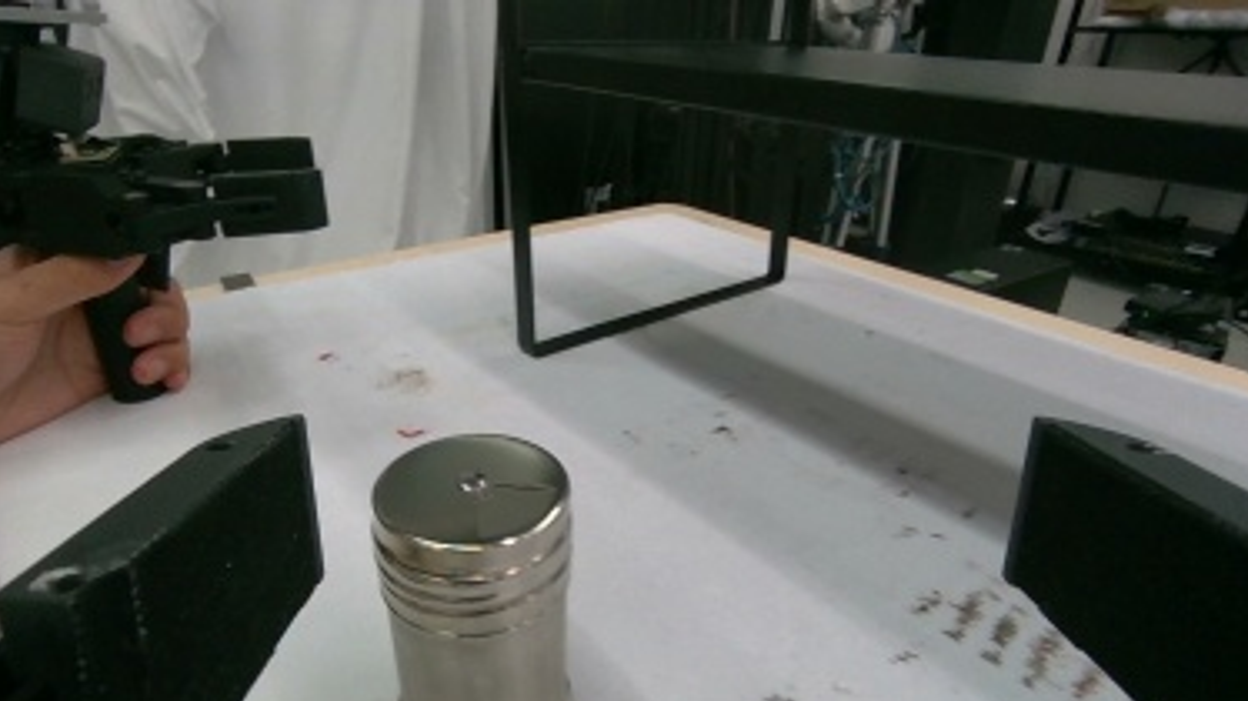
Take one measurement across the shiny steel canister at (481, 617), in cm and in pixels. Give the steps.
Actual span: about 3.6 cm
Opposite edges: (392, 617), (565, 617)
Span in pixels = 565 - 392 = 173 px
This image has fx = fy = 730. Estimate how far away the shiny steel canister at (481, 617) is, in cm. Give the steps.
Distance from the camera = focal length * actual span / span in pixels = 730 * 3.6 / 173 = 15.2 cm
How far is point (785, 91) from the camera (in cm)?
22.7
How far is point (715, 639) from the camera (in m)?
0.216
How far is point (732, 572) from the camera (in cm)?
24.2
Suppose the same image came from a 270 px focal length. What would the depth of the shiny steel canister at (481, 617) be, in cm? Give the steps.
Distance from the camera = focal length * actual span / span in pixels = 270 * 3.6 / 173 = 5.6 cm
